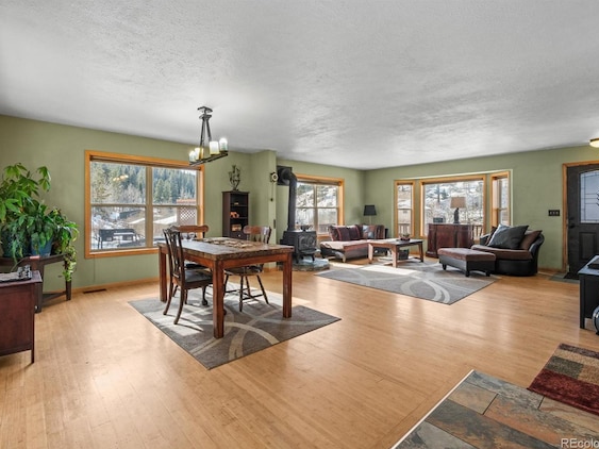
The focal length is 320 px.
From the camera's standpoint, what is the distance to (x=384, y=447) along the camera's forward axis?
5.23 ft

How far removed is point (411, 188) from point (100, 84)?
759 centimetres

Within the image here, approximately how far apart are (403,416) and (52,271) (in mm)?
4762

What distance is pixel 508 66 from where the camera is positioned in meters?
2.83

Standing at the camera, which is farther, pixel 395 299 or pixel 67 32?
pixel 395 299

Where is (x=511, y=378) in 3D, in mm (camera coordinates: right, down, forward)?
(1470, 1069, 2278)

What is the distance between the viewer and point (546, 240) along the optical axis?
6.47m

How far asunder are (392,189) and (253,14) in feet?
24.5

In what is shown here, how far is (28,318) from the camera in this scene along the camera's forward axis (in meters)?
2.37

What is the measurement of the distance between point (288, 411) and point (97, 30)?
2.80 m

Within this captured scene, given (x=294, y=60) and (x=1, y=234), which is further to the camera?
(x=1, y=234)

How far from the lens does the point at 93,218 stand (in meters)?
4.80

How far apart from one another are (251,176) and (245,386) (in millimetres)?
5120

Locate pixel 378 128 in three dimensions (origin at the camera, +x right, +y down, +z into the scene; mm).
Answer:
(1181, -1450, 4877)

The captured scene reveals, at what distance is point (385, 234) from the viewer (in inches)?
341

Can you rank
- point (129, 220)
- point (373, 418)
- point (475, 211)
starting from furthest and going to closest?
point (475, 211) > point (129, 220) > point (373, 418)

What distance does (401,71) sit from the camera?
2.92 metres

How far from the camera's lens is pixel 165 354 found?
257 centimetres

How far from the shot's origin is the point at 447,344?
112 inches

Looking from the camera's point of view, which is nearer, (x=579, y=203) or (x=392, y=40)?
(x=392, y=40)

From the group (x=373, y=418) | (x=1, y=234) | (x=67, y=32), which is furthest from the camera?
(x=1, y=234)

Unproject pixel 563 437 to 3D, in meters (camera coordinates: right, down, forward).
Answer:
(1.35, 1.10, 1.69)

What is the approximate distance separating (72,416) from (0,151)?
3893 mm
